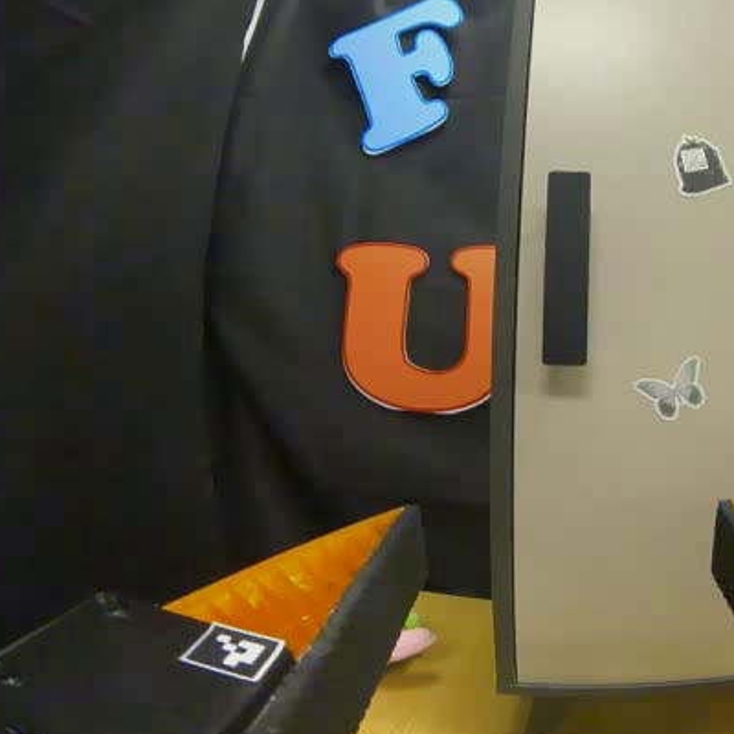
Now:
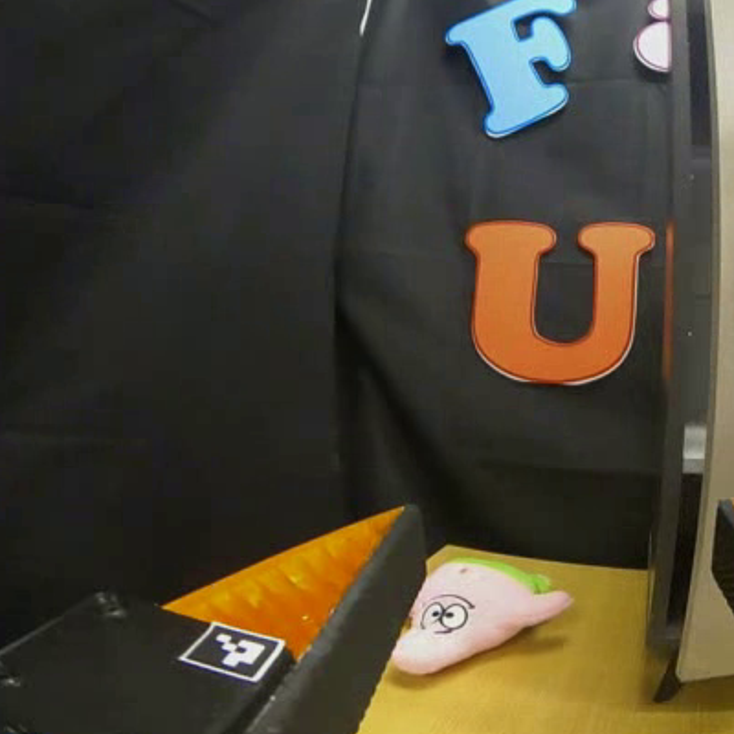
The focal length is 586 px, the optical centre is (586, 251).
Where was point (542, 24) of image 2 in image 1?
[426, 37]
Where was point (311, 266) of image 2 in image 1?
[183, 286]
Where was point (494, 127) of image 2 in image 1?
[371, 144]
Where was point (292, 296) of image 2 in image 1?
[164, 317]
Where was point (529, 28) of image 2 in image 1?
[413, 41]
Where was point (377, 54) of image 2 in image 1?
[259, 66]
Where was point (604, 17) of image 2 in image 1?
[490, 30]
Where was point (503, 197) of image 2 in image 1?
[377, 217]
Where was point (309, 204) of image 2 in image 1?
[182, 221]
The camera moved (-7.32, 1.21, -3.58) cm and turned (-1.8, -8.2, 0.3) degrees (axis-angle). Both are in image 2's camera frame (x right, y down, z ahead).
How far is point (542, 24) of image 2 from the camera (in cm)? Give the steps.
Match in image 1: (426, 37)
Lens distortion: too large to triangulate
Depth ≈ 109.5 cm
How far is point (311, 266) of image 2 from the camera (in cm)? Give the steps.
Match in image 1: (183, 286)
Lens distortion: too large to triangulate
Depth ≈ 93.8 cm
